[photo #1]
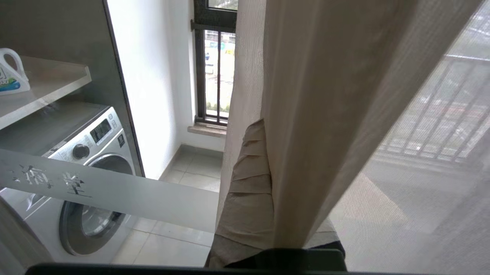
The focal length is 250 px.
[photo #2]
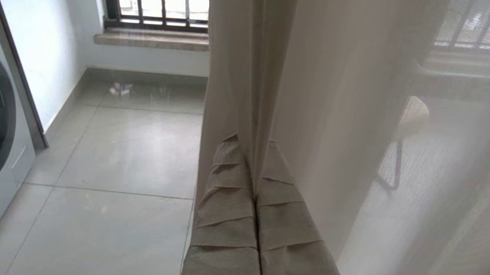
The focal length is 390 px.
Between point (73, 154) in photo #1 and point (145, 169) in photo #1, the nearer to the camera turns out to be point (73, 154) in photo #1.
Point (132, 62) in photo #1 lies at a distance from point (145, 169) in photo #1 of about 0.66 meters.
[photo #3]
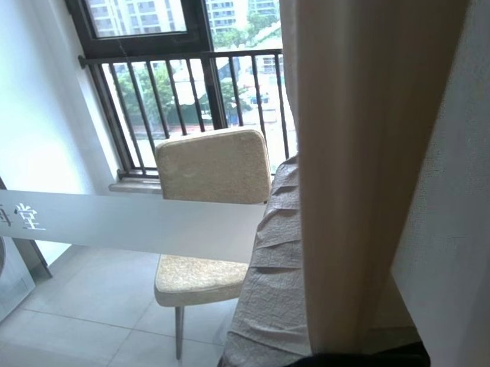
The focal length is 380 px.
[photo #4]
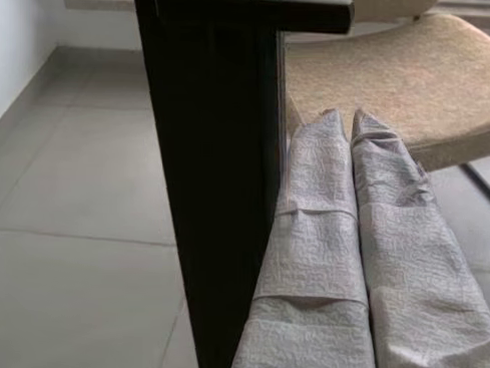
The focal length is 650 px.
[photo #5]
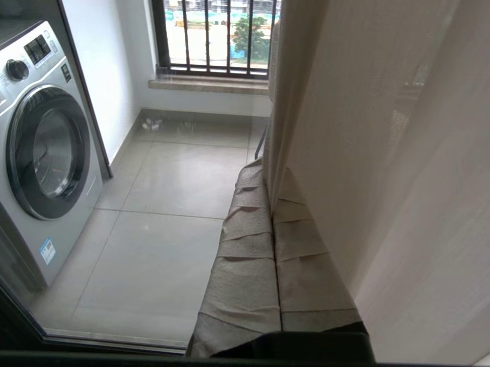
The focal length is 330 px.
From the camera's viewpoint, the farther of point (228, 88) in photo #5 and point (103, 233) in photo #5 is point (228, 88) in photo #5.
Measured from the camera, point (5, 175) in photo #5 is 0.94 meters away.
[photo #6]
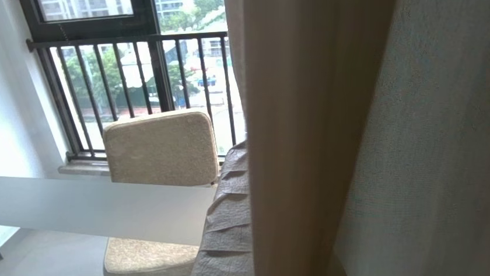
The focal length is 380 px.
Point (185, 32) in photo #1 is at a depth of 1.62 meters.
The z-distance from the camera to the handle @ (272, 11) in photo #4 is 0.36 meters.
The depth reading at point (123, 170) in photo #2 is 1.61 meters.
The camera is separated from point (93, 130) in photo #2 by 1.77 meters.
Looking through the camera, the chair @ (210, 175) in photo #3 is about 1.85 meters away.
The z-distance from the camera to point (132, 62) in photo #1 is 1.28 meters.
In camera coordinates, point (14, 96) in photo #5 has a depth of 0.95 meters.
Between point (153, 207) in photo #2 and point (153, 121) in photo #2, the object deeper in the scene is point (153, 121) in photo #2.
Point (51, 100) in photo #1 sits 1.05 meters from the camera.
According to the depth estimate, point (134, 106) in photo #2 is 1.92 meters from the camera.
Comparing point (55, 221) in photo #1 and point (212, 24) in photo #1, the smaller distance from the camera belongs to point (55, 221) in photo #1.
